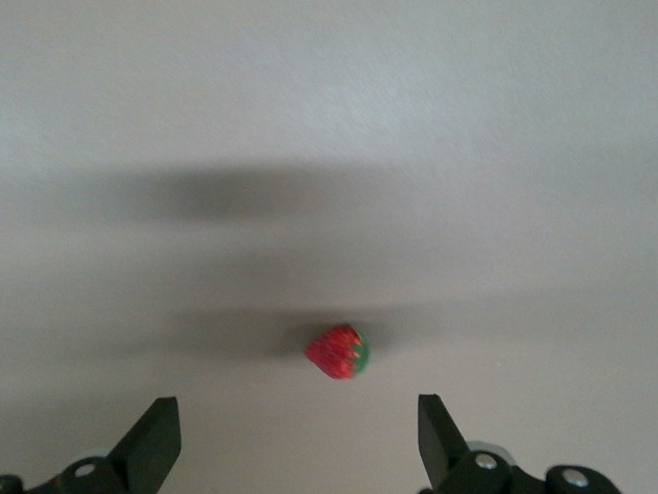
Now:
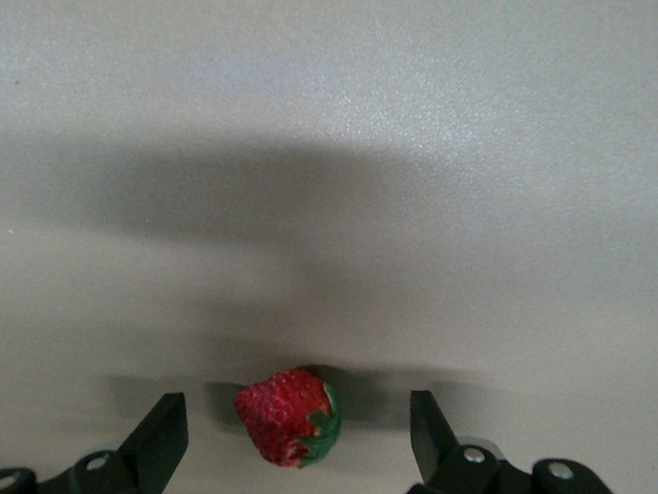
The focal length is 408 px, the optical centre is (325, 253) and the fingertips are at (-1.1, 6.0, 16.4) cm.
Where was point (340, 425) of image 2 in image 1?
[369, 349]
